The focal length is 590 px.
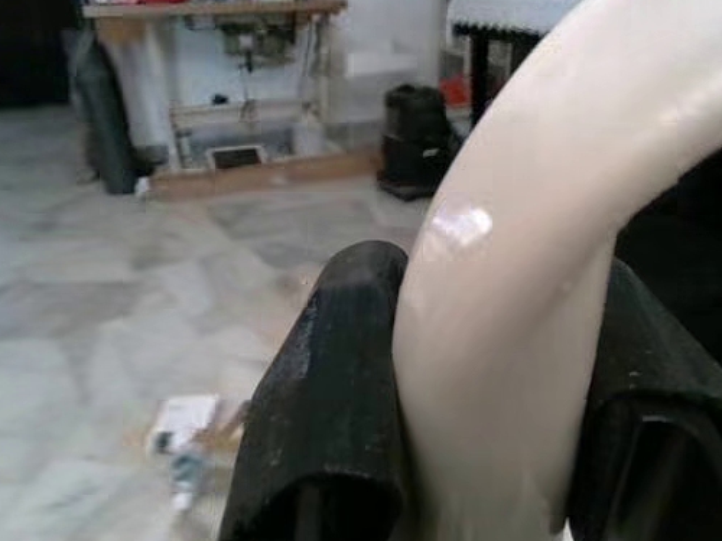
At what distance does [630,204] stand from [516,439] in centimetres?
2.8

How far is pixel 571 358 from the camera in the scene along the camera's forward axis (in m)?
0.055

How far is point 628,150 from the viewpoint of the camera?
0.198 ft

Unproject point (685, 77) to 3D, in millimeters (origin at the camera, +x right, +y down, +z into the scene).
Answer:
(33, -20, 58)

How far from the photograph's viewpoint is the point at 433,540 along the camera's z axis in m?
0.066

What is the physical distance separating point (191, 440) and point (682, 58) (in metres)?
1.153

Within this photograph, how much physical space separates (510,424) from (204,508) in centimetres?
105.7

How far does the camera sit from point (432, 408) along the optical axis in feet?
0.195

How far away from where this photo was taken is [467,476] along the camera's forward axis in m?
0.061

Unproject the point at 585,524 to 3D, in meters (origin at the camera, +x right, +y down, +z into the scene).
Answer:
(0.026, 0.029, 0.064)

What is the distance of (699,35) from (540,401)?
0.132 ft

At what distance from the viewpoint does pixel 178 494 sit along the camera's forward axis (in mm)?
1004

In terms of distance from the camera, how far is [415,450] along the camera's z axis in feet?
0.205

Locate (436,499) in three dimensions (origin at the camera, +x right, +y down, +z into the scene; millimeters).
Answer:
(8, 25, 63)

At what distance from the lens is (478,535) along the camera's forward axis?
0.064 m

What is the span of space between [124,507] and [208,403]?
24.2cm

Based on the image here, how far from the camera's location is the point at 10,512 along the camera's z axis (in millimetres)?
1016
